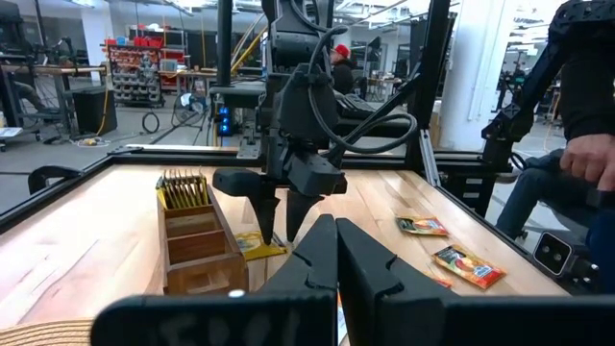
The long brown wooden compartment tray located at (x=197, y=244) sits 12.2 in from the gripper's fingertips.
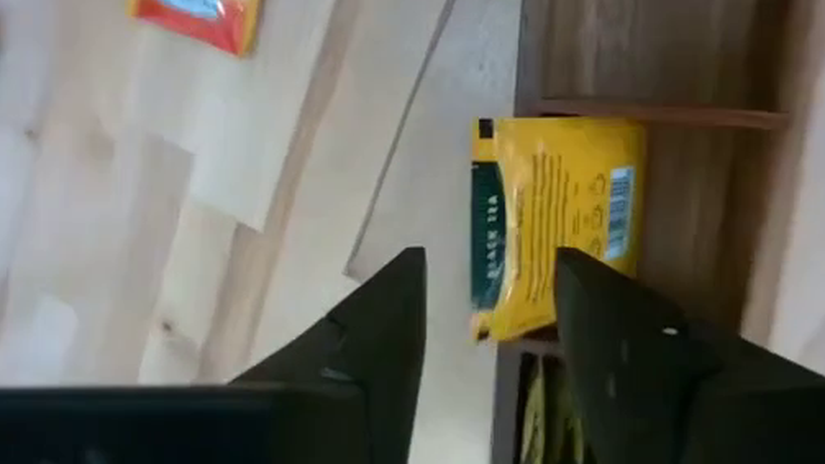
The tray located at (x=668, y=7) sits 4.9 in from the gripper's fingertips.
